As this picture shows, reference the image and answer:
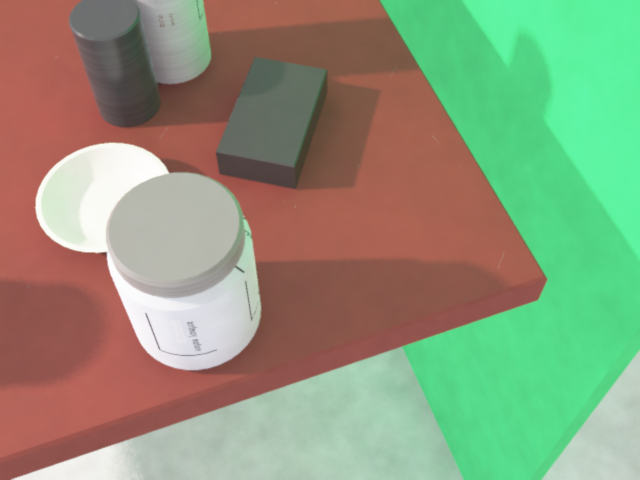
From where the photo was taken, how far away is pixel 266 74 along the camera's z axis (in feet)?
1.783

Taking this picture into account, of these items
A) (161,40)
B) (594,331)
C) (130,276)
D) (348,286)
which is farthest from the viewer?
(594,331)

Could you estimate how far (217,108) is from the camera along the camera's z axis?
55.9cm

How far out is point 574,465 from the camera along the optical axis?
3.866 feet

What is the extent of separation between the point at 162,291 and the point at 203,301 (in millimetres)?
21

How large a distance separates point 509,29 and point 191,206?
14.34 inches

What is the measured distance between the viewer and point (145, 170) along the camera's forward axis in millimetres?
517

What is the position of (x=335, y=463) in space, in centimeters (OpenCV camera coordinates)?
(2.3, 32.5, 118.1)

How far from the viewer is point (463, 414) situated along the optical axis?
107.5 centimetres

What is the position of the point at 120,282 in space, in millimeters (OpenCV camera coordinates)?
(-97, 21, 395)

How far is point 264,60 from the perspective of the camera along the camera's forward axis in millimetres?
551

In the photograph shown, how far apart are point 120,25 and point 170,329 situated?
0.650 feet

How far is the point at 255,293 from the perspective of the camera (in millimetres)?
436

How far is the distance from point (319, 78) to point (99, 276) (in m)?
0.193

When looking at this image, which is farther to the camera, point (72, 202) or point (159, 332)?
point (72, 202)

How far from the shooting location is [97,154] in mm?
519

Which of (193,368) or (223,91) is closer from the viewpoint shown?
(193,368)
